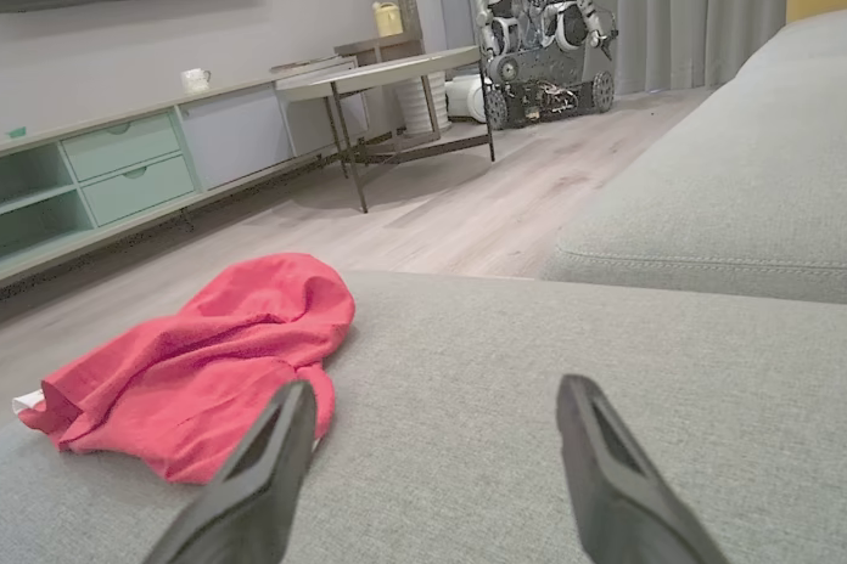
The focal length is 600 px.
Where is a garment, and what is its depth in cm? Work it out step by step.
Pixel: (196, 368)
Opposite edges: (111, 451), (354, 304)
Apparent size = sqrt((354 - 111)^2 + (451 - 304)^2) = 284 px
Actual size ≈ 17.7 cm
Depth = focal length * actual size / apparent size = 600 * 17.7 / 284 = 37.4 cm
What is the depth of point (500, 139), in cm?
299.3
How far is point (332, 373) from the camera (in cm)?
37.4
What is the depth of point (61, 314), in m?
1.830
